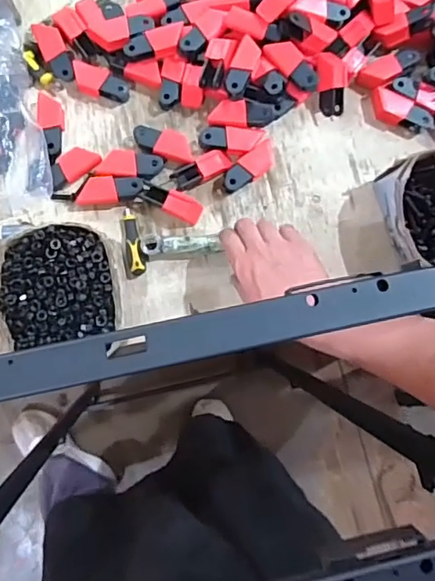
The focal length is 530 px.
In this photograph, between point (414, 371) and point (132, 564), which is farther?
point (132, 564)

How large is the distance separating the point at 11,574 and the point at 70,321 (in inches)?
41.02

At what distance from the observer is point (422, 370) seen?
0.478 m

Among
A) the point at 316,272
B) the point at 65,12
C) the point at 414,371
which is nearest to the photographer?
the point at 414,371

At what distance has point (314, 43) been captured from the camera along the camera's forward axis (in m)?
0.658

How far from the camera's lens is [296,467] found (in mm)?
1436

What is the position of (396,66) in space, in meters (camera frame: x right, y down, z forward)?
(0.237, -0.304, 0.680)

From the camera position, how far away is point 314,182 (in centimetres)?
69.9

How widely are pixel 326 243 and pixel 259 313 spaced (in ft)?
1.137

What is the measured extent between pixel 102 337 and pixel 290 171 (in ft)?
1.382

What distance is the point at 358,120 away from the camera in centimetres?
70.7

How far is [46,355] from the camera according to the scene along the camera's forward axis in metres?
0.363

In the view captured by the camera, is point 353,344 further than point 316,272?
No

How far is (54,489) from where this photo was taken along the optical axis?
1.207m

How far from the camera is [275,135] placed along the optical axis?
2.290 feet

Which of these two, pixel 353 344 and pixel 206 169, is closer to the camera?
pixel 353 344

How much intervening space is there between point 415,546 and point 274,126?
0.496 m

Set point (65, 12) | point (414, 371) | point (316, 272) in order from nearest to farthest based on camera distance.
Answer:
point (414, 371)
point (316, 272)
point (65, 12)

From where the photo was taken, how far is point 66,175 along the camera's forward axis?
2.128 ft

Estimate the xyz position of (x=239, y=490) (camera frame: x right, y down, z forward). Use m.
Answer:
(0.024, 0.258, 0.783)

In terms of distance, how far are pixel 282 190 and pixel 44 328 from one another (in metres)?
0.345

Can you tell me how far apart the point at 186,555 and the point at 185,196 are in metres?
0.398

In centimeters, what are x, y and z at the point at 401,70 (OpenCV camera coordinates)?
(24.4, -29.8, 68.0)
